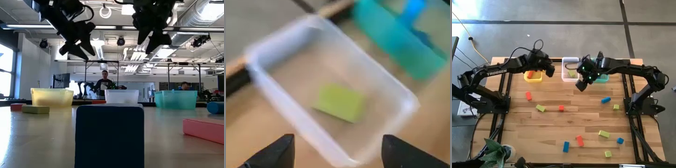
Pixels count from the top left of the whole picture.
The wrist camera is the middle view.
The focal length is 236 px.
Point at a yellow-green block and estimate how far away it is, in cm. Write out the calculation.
Position in the image: (339, 103)
Opposite edges: (318, 93), (362, 111)
Apparent size = sqrt((362 - 318)^2 + (111 - 93)^2) = 48 px
Real size ≈ 6.3 cm
Distance = focal length * real size / apparent size = 236 * 6.3 / 48 = 31.0 cm
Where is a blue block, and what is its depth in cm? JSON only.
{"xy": [411, 9], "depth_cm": 40.1}
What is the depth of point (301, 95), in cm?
33.9
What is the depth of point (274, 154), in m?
0.082
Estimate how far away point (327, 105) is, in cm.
31.8
